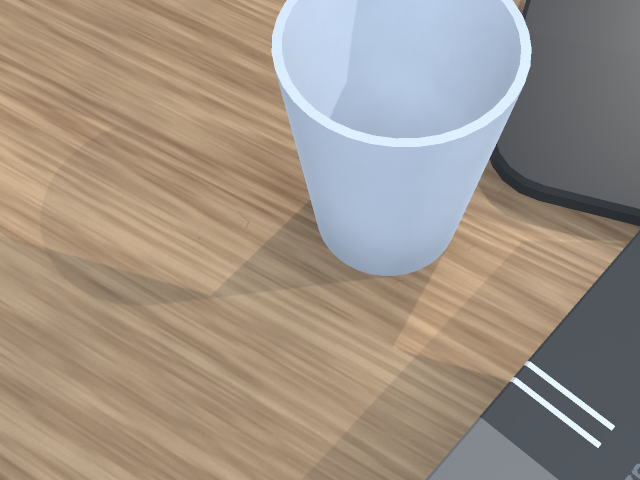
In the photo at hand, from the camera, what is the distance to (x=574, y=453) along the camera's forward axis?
0.244 m

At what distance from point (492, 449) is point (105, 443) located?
13.6cm

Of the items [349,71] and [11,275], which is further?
[11,275]

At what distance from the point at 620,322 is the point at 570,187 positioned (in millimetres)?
97

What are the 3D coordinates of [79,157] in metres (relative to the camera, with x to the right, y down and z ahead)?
(-0.096, -0.033, 0.372)

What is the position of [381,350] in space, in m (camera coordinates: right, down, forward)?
(0.022, 0.039, 0.328)

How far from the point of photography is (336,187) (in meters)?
0.289

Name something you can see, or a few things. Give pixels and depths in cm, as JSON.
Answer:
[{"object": "cup", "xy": [396, 95], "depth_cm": 33.8}]

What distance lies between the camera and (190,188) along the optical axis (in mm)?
364

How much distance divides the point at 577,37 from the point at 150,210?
18.9 centimetres

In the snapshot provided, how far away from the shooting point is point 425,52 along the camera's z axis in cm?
31.9

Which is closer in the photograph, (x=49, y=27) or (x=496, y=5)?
(x=496, y=5)

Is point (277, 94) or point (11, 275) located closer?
point (11, 275)

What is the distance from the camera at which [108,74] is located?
1.292 feet

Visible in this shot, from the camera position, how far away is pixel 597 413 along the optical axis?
24.9 cm

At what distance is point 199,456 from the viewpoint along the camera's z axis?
12.19 inches

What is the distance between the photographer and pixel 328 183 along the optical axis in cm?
29.1

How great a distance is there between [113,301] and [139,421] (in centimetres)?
4.8
